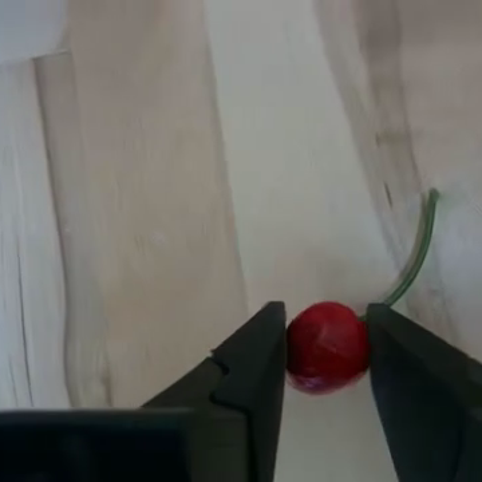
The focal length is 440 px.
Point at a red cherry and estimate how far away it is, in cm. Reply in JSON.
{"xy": [326, 334], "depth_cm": 10.4}
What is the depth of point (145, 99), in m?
0.133
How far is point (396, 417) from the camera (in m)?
0.082
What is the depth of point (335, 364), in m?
0.102
